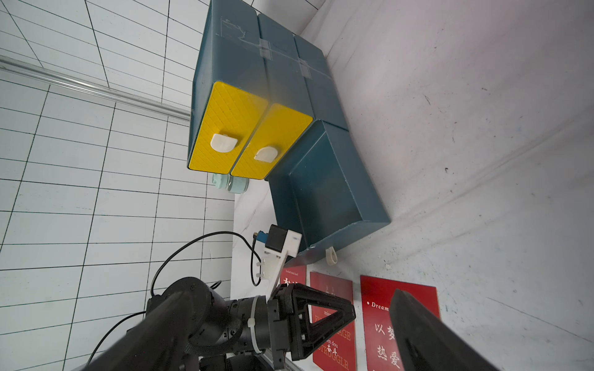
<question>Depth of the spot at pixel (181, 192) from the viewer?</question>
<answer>About 80.7cm from the camera.</answer>
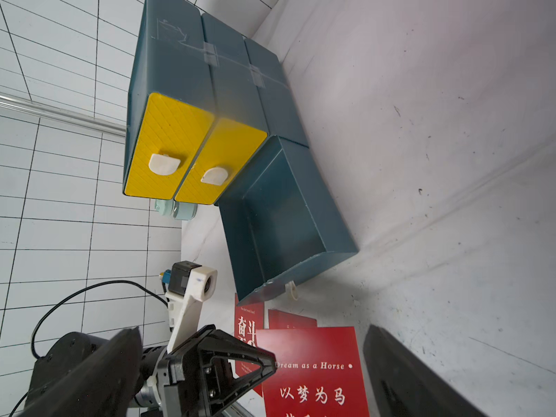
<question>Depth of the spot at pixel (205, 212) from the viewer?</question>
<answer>About 64.5cm from the camera.</answer>
